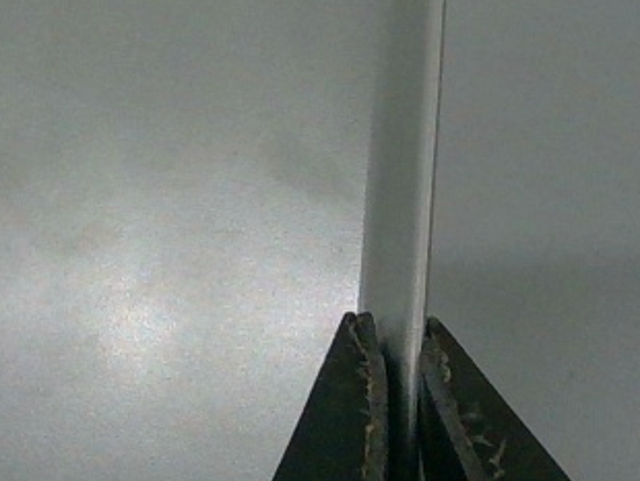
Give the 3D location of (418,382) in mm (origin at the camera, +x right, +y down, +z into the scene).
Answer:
(10, 15, 88)

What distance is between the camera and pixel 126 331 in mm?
112

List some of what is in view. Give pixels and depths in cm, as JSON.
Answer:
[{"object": "tray", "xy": [44, 58], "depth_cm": 12.8}]

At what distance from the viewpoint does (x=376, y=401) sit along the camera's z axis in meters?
0.083

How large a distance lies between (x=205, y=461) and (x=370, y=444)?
0.116 feet

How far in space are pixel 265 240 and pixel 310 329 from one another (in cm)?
1.4

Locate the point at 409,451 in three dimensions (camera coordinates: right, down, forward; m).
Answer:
(0.009, 0.021, 0.087)

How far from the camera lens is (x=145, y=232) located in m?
0.116

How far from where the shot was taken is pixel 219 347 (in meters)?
0.108

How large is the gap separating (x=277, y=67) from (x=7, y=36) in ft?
0.150

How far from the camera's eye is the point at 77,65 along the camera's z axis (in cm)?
12.7

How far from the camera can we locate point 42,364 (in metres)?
0.113

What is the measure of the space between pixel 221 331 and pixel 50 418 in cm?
2.5

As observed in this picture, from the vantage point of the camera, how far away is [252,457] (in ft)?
0.346

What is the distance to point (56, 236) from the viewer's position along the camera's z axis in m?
0.118
